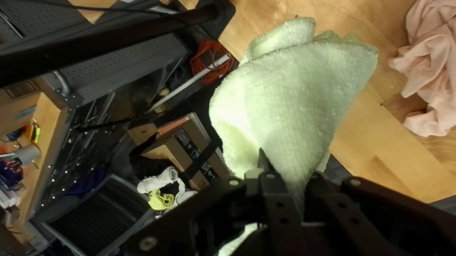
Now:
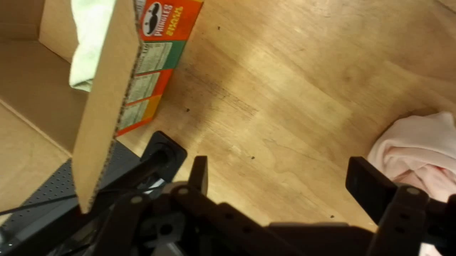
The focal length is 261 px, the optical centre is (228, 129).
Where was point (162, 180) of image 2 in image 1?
[209, 37]
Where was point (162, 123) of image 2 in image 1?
out of view
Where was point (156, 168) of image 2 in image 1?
[208, 17]
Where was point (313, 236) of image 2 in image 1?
on the gripper
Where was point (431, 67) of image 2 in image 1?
out of view
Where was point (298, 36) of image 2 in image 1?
out of view
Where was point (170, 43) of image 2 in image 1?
out of view
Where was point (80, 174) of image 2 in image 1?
out of view
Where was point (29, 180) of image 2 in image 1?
out of view
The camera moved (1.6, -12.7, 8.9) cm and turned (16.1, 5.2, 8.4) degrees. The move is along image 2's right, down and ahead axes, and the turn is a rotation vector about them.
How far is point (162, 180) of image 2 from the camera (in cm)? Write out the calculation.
In image 1: (209, 37)
Lens distortion: small
Corrected for the turn = (209, 37) rotated by (-16.1, -5.2, -8.4) degrees = (179, 118)
Shift in y = 118 - 180 = -62 px
Pixels from centre = 118 - 129 = -11 px
Depth = (focal length × move down - pixels from centre × move ahead) / shift = (261 × (-12.7) - (-11) × 8.9) / (-62) = (-3314.7 - (-97.9)) / (-62) = -3216.8 / (-62) = 51.9 cm
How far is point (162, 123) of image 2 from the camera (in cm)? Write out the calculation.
In image 1: out of view, so can't triangulate
Depth by eye ≈ 48.2 cm
